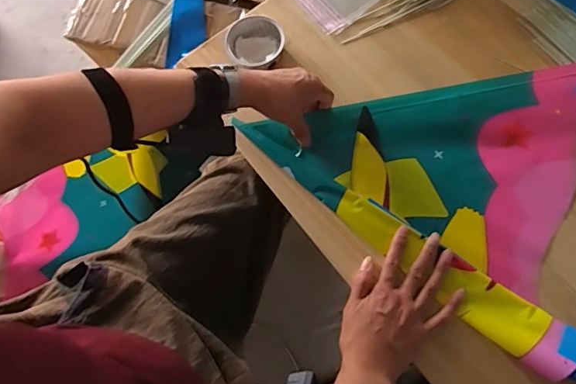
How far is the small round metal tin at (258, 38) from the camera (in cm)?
64.6
